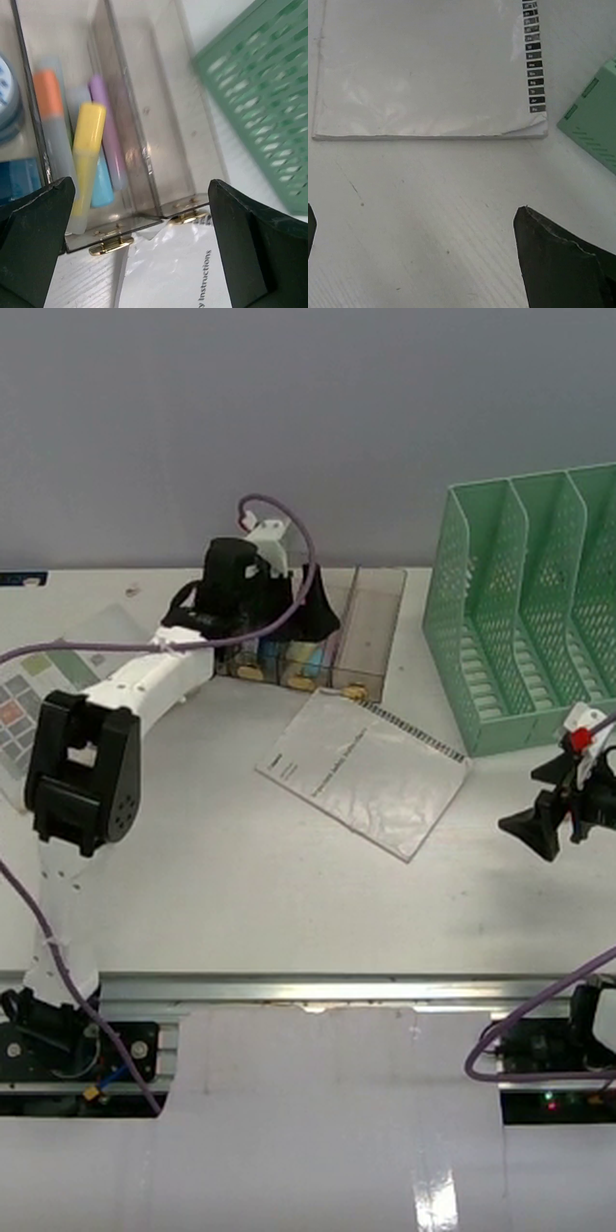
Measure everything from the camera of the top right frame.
> After a 80 millimetres push forward along its pointing axis, is the end effector still shy of the booklet located at [419, 43]? Yes or no?
yes
